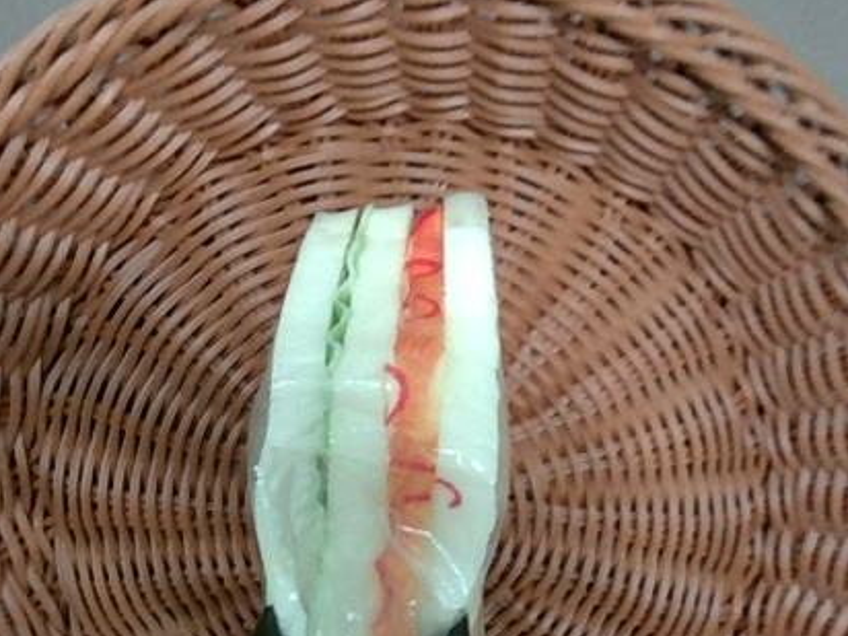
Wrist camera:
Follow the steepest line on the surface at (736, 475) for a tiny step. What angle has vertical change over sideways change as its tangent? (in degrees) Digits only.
14

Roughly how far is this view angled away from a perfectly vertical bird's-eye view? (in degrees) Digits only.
2

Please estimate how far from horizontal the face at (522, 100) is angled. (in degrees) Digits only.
60

